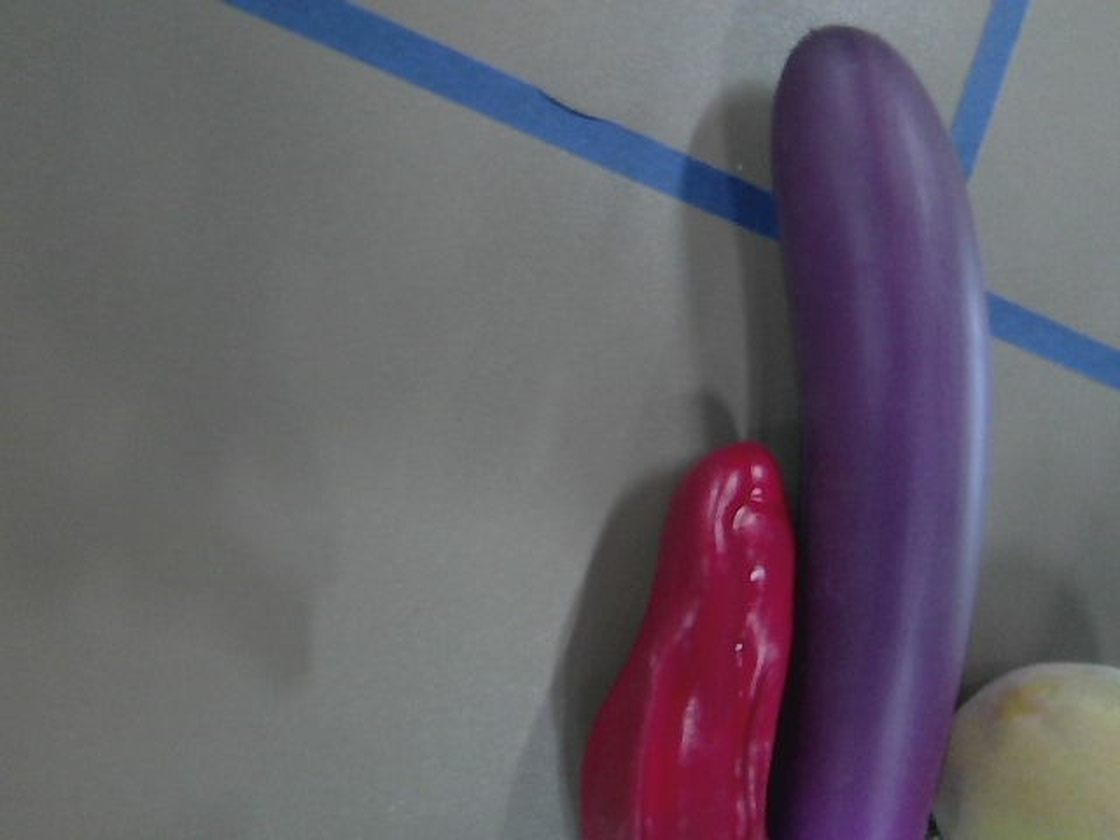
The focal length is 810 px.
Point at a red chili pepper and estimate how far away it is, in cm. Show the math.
Pixel: (683, 734)
Opposite edges: (639, 637), (788, 657)
Size in pixels = sqrt((788 - 639)^2 + (657 - 637)^2) = 150 px
Physical size: about 3.3 cm
Depth = focal length * physical size / size in pixels = 810 * 3.3 / 150 = 17.8 cm
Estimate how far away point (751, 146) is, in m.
0.19
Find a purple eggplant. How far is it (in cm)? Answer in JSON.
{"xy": [881, 258], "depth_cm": 16.2}
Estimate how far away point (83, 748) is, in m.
0.17
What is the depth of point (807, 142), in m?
0.17
